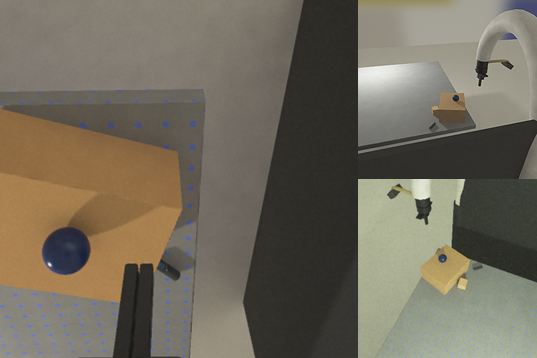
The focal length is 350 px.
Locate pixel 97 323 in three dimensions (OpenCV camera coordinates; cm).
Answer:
(-13.1, 23.2, 56.8)

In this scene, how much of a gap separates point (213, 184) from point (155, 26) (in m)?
0.605

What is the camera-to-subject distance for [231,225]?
1465 mm

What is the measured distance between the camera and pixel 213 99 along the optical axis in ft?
3.668

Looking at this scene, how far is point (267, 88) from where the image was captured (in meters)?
1.105

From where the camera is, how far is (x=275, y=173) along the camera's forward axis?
1227 millimetres

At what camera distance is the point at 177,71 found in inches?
41.64

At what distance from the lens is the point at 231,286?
67.32 inches

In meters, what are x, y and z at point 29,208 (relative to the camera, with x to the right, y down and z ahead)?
(-0.126, 0.025, 0.293)

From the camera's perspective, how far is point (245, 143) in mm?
1224

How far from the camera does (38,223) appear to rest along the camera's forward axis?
30.4 centimetres

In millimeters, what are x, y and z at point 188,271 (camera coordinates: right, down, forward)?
(13, 131, 499)

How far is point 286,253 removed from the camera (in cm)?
114.1
